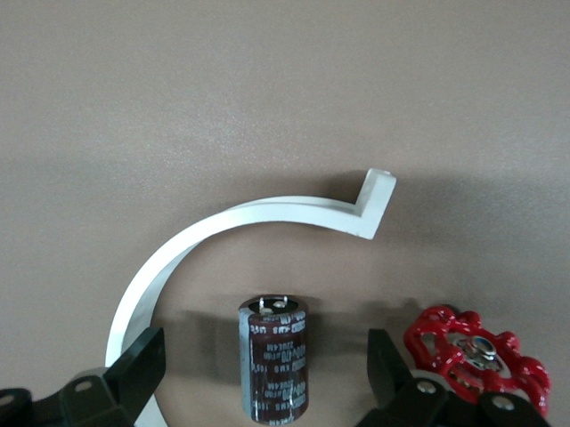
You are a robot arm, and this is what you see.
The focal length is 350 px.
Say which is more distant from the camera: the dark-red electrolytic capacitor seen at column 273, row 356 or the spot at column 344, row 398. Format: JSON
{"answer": "spot at column 344, row 398"}

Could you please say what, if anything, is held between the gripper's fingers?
Nothing appears to be gripped between the fingers.

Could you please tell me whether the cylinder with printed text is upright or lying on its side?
It appears upright in the photo, with its terminal end at the top.

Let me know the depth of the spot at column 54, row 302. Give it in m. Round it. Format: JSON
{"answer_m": 0.17}

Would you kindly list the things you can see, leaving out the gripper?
A white curved piece, a capacitor and a red handwheel.

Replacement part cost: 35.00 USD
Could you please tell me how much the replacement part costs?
The replacement part costs 35.00 USD.

